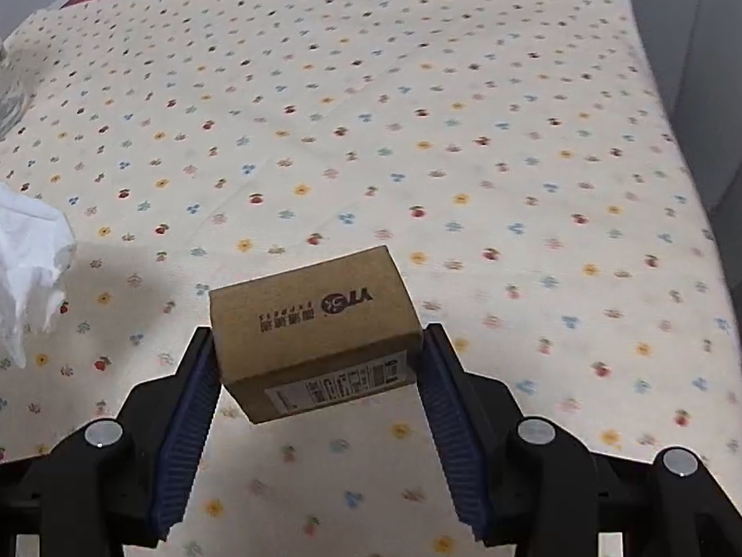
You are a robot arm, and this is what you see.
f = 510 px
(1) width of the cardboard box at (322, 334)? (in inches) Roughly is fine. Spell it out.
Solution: two inches
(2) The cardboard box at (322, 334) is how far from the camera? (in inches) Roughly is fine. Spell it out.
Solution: four inches
